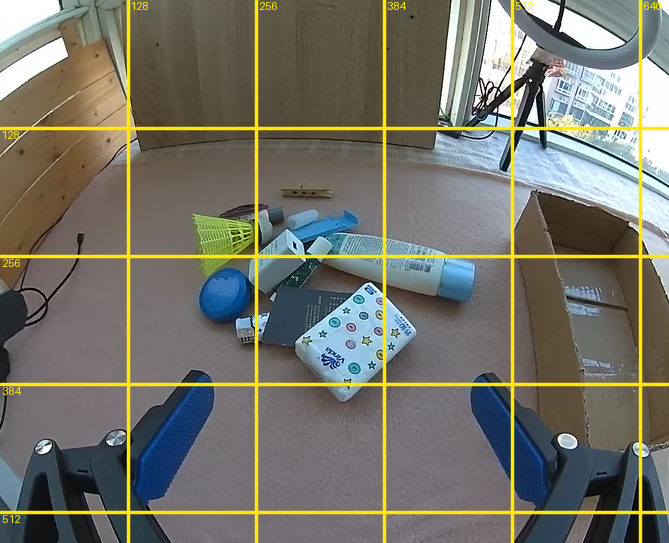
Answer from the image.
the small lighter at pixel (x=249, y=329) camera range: 22.0 cm
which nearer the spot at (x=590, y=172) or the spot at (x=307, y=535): The spot at (x=307, y=535)
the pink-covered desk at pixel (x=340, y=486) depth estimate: 15.7 cm
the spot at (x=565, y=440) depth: 5.4 cm
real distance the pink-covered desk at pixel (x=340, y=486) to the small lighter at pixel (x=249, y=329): 12.9 cm
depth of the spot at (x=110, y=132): 47.0 cm
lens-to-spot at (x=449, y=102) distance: 43.5 cm
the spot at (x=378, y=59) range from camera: 32.9 cm
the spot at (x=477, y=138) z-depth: 42.5 cm
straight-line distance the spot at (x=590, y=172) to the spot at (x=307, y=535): 68.6 cm
